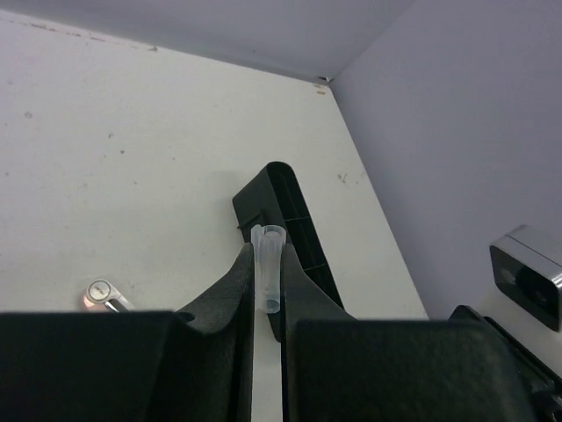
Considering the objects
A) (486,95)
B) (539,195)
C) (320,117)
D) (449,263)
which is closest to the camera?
(539,195)

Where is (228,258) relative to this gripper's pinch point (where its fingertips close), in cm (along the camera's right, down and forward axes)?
(-7.4, 3.9, 34.1)

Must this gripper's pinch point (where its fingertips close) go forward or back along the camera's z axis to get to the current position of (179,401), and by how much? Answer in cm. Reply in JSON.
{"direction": "back", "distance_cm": 10.3}

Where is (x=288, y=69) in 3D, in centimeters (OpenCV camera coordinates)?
(0.5, -33.9, 80.5)

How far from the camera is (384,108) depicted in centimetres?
81.3

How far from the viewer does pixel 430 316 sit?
0.759 m

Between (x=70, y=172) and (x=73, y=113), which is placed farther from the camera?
(x=73, y=113)

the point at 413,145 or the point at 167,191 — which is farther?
the point at 413,145

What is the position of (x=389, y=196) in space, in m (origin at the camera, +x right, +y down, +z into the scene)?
(0.246, -0.041, 0.816)

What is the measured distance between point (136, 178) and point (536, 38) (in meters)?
0.698

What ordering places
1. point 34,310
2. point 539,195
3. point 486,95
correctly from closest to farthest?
1. point 34,310
2. point 539,195
3. point 486,95

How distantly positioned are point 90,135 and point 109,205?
3.90 inches

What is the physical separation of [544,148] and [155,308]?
672 millimetres

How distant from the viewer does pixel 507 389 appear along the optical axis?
0.030 m

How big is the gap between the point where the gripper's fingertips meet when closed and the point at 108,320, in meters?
0.115

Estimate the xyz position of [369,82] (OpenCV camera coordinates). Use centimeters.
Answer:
(20.3, -32.3, 83.7)

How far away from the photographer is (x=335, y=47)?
0.801 m

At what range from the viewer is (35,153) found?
39.0 centimetres

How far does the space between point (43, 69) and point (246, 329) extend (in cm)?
50.3

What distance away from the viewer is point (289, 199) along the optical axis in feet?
1.635

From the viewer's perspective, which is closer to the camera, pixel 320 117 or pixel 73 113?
pixel 73 113

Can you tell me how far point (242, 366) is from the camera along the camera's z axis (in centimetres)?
9.1

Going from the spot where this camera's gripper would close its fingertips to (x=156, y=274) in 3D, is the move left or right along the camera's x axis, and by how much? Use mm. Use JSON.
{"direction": "left", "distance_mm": 151}

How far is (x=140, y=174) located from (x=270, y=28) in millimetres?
418

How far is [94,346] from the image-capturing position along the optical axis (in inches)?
1.28

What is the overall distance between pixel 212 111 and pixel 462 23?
52.7 cm

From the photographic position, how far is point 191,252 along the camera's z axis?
0.458m
